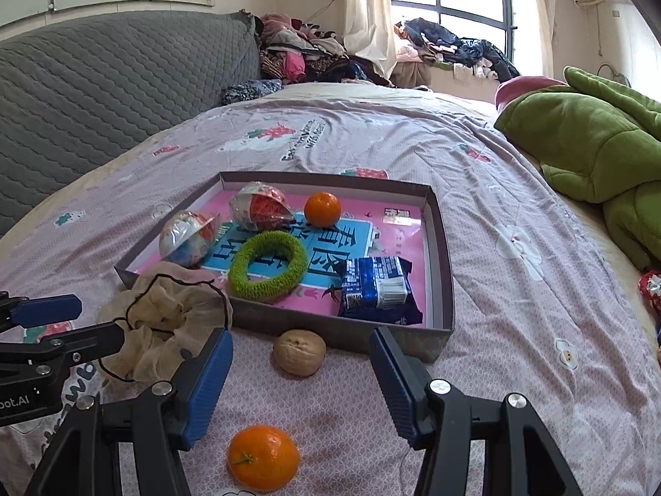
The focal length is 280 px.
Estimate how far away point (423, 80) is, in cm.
201.5
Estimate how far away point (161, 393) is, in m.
0.067
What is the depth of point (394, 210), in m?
0.320
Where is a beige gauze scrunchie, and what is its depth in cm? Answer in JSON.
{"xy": [165, 311], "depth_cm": 17.6}
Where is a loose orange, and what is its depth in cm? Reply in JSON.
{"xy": [263, 458], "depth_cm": 11.2}
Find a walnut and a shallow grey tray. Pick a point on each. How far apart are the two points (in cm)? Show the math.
Walnut: at (299, 351), depth ≈ 16.8 cm
Shallow grey tray: at (351, 331), depth ≈ 17.5 cm
Offset across the image ≈ 3.6 cm
Depth offset = 17.5 - 16.8 = 0.7 cm
Straight-line distance = sqrt(offset across the image^2 + depth offset^2) = sqrt(3.6^2 + 0.7^2) = 3.7 cm
